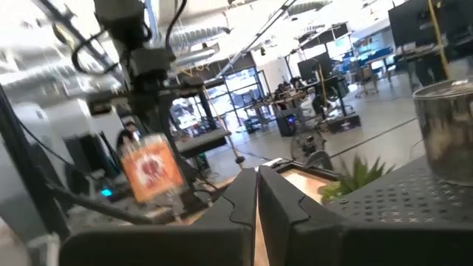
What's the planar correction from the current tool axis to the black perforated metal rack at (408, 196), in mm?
Right by 163 millimetres, down by 86 millimetres.
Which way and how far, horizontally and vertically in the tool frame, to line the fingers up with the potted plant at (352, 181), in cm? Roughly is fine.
Right by 18 centimetres, down by 16 centimetres.
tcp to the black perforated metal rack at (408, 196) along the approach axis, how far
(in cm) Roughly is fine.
Around 10 centimetres.
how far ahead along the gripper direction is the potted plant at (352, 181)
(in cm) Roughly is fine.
Around 25 centimetres.
